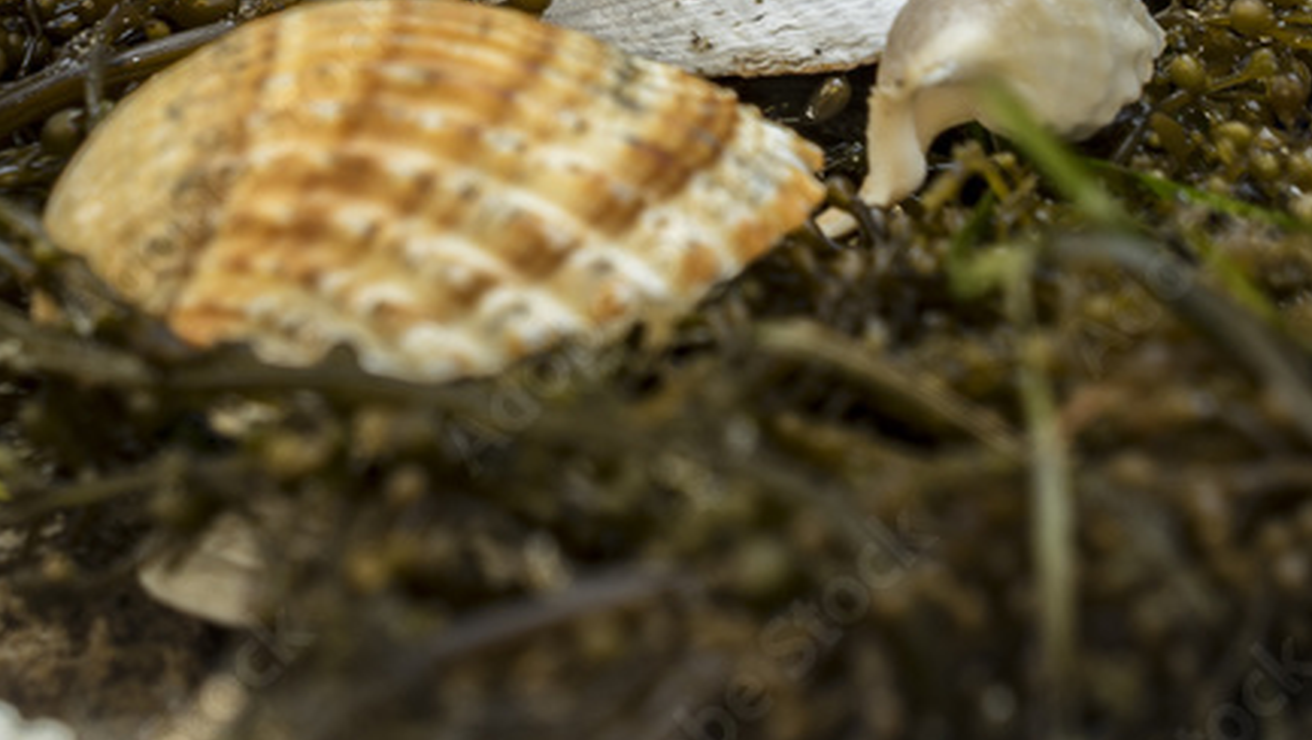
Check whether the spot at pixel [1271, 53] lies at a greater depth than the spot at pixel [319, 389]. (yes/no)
Yes

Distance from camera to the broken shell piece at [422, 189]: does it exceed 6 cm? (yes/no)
Yes

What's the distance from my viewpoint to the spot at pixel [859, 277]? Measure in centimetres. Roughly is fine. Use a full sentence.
The spot at pixel [859, 277] lies at roughly 11 cm from the camera.

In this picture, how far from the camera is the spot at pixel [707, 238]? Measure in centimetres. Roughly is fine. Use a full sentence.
Along the camera's viewing axis, the spot at pixel [707, 238] is 11 cm out.

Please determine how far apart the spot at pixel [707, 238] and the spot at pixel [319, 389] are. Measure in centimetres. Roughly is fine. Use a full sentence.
The straight-line distance between the spot at pixel [707, 238] and the spot at pixel [319, 389] is 2 cm.

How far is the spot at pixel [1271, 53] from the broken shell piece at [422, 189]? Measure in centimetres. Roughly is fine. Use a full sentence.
The estimated distance from the broken shell piece at [422, 189] to the spot at pixel [1271, 53] is 5 cm.

